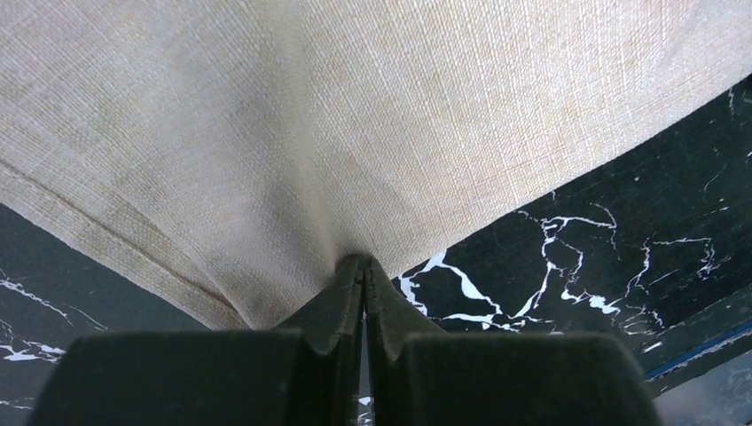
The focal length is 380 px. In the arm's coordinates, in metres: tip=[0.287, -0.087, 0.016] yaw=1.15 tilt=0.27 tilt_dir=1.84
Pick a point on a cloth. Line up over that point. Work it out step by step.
Cloth: at (244, 139)
Going straight down, the gripper lands at: (362, 262)
Error right in the picture ~ -0.033 m
Error up in the picture ~ 0.059 m
Picture right, in the arm's axes = (cos(yaw), sin(yaw)) = (cos(1.15), sin(1.15)) = (0.408, 0.913)
Picture up, in the arm's axes = (-sin(yaw), cos(yaw)) = (-0.913, 0.408)
Move = error right * picture right + error up * picture up = -0.033 * (0.408, 0.913) + 0.059 * (-0.913, 0.408) = (-0.067, -0.006) m
New position = tip + move = (0.287, -0.087) + (-0.067, -0.006) = (0.220, -0.093) m
Distance to move = sqrt((-0.067)**2 + (-0.006)**2) = 0.067 m
Already lined up (within 0.02 m)? 0.067 >= 0.02, so no
